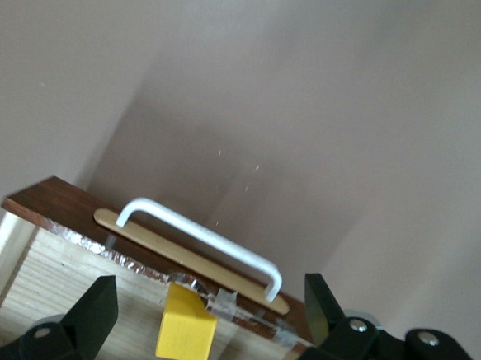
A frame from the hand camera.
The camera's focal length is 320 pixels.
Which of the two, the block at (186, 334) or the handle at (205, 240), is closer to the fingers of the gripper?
handle
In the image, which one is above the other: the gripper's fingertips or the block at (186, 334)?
the gripper's fingertips
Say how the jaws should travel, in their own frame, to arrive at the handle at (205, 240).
0.5 inches to the left; 1.0 inches down; 5.0 inches forward
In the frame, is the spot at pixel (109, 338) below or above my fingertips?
below
